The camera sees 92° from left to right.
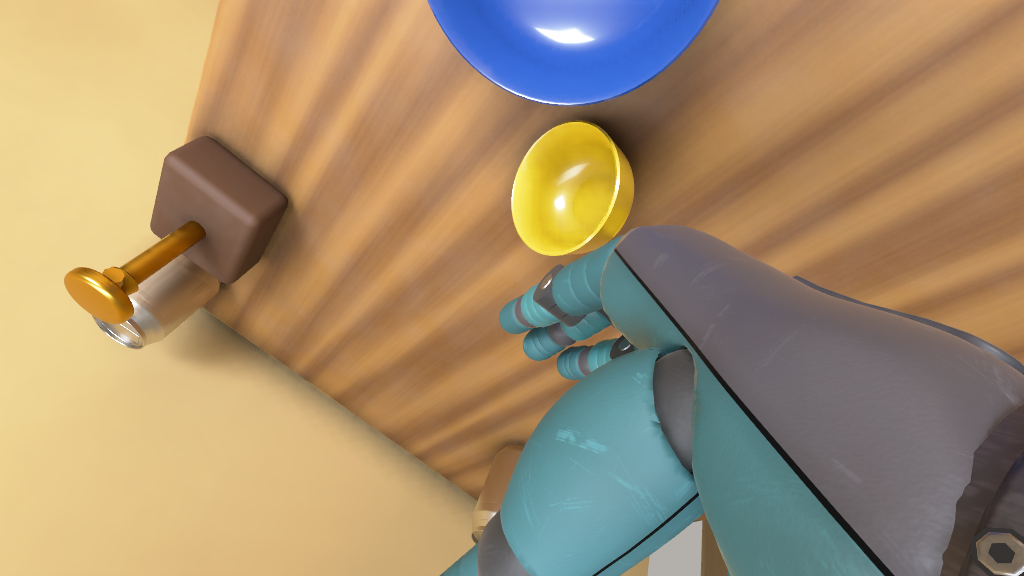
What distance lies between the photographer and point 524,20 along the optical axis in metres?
0.252

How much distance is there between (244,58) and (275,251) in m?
0.171

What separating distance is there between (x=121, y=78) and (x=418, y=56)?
57.1 cm

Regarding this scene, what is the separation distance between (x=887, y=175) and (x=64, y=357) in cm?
65.6

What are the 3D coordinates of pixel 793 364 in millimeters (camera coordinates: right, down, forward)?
(36, 10, 63)

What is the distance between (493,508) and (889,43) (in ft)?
1.440

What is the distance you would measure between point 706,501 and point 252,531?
1.783 feet

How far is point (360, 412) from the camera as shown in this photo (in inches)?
23.13

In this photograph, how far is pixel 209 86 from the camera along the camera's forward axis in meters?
0.359

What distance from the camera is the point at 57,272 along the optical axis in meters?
0.494

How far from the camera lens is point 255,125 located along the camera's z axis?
14.49 inches

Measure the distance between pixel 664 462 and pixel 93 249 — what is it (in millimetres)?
645

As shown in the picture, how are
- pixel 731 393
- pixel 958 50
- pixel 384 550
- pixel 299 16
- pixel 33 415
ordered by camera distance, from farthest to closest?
pixel 384 550
pixel 33 415
pixel 299 16
pixel 958 50
pixel 731 393

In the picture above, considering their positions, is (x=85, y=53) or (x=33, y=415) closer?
(x=33, y=415)

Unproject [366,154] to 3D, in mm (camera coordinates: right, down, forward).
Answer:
(-103, -94, 353)

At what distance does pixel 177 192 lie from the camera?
0.372m

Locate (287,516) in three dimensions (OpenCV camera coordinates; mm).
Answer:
(-229, 233, 511)

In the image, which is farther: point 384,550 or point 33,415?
point 384,550

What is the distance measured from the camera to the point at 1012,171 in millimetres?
241

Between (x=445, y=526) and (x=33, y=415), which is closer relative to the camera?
(x=33, y=415)

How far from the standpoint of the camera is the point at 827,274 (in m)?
0.303

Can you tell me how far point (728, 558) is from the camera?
0.066 metres

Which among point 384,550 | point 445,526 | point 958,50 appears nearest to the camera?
point 958,50
